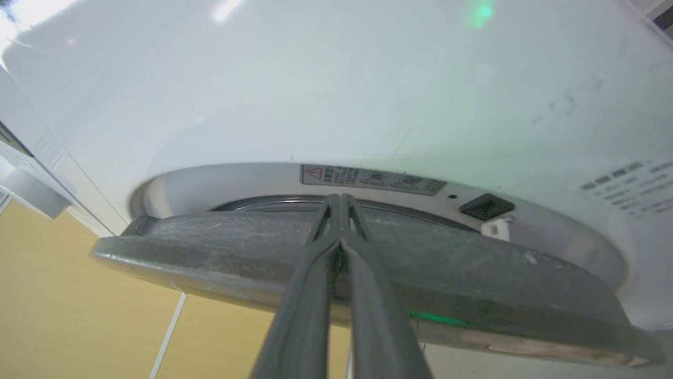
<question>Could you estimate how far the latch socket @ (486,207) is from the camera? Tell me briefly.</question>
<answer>Maybe 15.3 cm.</answer>
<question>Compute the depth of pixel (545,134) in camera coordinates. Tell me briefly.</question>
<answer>Depth: 8.5 cm.</answer>
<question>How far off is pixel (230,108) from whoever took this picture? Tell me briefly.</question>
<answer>Roughly 9.5 cm from the viewpoint.</answer>
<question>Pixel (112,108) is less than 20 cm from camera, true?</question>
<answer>yes</answer>
